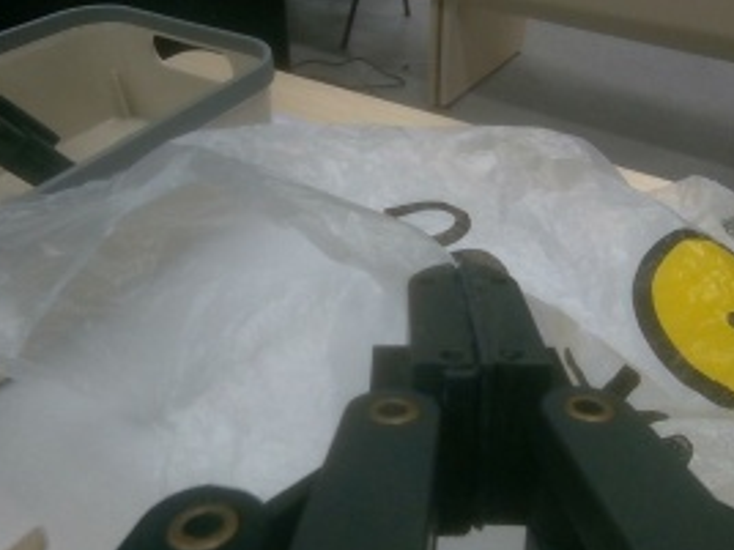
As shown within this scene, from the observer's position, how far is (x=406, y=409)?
71 mm

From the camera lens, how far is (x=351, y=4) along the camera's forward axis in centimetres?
251.5

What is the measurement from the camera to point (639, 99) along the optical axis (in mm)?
1914

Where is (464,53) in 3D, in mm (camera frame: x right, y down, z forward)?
(304, -687, 1825)

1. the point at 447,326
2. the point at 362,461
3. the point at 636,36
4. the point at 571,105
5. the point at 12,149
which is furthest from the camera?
the point at 571,105

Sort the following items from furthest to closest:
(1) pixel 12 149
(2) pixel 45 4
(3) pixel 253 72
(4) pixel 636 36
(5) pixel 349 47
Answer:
1. (5) pixel 349 47
2. (4) pixel 636 36
3. (2) pixel 45 4
4. (3) pixel 253 72
5. (1) pixel 12 149

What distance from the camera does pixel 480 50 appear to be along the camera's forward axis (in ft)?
6.259

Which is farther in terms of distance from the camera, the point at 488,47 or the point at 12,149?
the point at 488,47

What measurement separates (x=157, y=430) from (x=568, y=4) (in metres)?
1.550

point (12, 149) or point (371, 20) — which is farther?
point (371, 20)

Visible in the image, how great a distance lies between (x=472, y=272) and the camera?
11.1cm

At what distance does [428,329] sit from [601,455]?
1.30 inches

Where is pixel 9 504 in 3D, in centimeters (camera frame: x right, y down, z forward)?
(-15.1, 9.8, 26.1)

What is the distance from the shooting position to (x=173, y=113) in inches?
12.90

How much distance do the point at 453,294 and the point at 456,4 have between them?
175.2 centimetres

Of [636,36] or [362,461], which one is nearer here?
[362,461]

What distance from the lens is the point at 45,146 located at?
0.329m

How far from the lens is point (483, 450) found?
0.079 metres

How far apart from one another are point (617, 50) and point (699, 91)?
37.6 centimetres

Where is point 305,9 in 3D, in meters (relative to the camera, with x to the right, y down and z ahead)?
(-0.252, -1.105, 2.488)

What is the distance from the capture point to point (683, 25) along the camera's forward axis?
1363 mm

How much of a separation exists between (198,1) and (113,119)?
791 mm

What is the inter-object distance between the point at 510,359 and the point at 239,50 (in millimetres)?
386
